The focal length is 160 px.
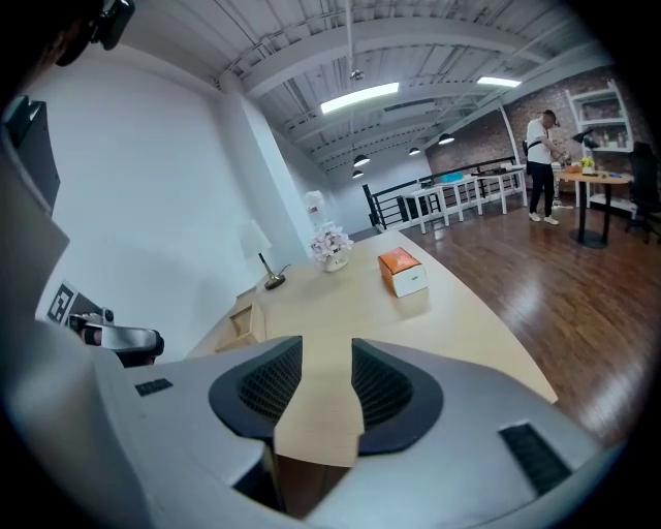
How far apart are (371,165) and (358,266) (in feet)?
17.64

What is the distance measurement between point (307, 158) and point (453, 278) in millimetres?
4938

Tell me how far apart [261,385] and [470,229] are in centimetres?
308.2

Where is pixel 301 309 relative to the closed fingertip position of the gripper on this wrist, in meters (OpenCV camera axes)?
(-0.087, 0.117, 0.422)

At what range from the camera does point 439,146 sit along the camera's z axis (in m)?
3.84

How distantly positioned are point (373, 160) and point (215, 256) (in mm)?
5601

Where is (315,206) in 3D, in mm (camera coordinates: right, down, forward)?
(-161, -718, 1973)

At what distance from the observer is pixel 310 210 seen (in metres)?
2.01

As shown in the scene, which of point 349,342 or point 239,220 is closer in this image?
point 349,342

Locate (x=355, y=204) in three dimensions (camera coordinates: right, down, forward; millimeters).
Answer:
(970, -1974, 5182)

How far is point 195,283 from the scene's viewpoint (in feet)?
2.09

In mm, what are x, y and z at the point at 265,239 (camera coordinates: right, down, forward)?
(-332, -117, 802)

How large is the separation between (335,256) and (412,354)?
63.4 cm

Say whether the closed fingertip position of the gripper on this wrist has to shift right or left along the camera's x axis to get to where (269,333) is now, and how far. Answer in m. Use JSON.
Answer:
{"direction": "left", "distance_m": 0.182}

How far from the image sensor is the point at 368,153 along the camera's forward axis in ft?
15.09

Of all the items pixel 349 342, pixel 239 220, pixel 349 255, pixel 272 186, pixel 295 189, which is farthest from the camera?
pixel 295 189

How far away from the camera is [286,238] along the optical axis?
1413 millimetres

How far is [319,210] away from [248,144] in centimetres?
112.5

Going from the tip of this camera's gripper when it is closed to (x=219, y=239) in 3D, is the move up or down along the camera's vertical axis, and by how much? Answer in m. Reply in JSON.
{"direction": "up", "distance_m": 0.189}

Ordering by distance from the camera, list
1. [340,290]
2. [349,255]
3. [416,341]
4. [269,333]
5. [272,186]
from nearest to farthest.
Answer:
[416,341] < [269,333] < [340,290] < [349,255] < [272,186]

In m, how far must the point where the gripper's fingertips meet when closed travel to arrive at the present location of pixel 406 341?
0.25

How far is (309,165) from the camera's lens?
4096mm

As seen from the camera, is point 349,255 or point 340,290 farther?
point 349,255

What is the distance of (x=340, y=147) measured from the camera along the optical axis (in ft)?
13.77

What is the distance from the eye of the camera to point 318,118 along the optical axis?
101.81 inches

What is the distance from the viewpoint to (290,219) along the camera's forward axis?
53.03 inches

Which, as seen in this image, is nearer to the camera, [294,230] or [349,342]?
[349,342]
